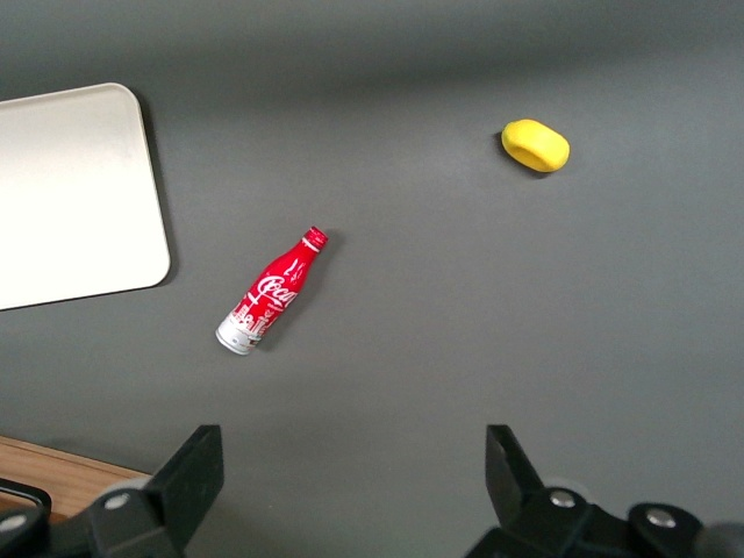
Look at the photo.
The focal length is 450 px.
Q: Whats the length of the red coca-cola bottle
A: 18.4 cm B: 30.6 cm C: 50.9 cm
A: A: 18.4 cm
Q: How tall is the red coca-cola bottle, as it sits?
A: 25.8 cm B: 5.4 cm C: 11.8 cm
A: B: 5.4 cm
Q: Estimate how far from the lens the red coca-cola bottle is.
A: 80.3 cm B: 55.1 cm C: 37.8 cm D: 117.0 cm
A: B: 55.1 cm
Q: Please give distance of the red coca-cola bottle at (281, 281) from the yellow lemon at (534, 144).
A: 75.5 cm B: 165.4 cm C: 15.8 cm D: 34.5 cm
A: D: 34.5 cm
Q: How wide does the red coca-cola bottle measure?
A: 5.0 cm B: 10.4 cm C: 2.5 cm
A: A: 5.0 cm
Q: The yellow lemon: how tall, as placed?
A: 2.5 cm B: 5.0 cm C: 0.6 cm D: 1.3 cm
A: B: 5.0 cm
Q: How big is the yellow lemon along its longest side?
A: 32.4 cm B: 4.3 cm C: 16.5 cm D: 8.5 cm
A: D: 8.5 cm
